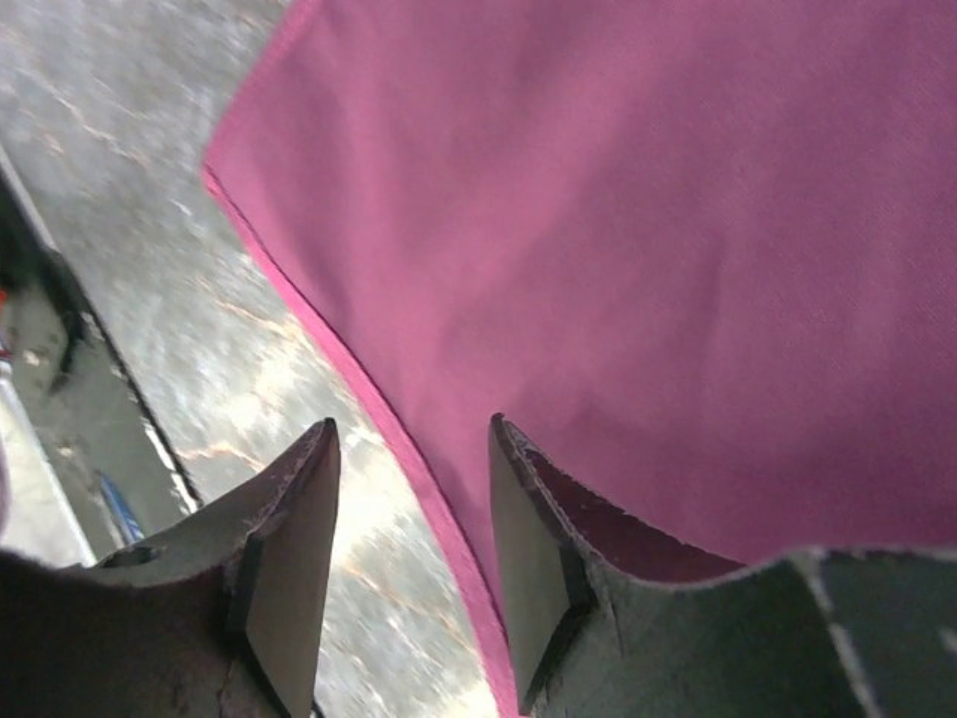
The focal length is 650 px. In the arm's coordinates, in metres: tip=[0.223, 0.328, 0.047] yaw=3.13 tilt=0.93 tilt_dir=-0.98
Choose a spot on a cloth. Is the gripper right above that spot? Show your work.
Cloth: at (658, 225)
Where the gripper would land: (502, 401)
Gap right in the picture ≈ 0.041 m
Gap up in the picture ≈ 0.047 m
Picture right, in the arm's axes = (cos(yaw), sin(yaw)) = (cos(3.13), sin(3.13)) = (-1.000, 0.012)
Picture up, in the arm's axes = (-sin(yaw), cos(yaw)) = (-0.012, -1.000)
Move = gap right × picture right + gap up × picture up = 0.041 × (-1.000, 0.012) + 0.047 × (-0.012, -1.000) = (-0.042, -0.047) m
Goal = tip + move = (0.223, 0.328) + (-0.042, -0.047) = (0.181, 0.281) m
Distance to move = √((-0.042)² + (-0.047)²) = 0.063 m
Lined up (within 0.02 m)? 0.063 ≥ 0.02, so no
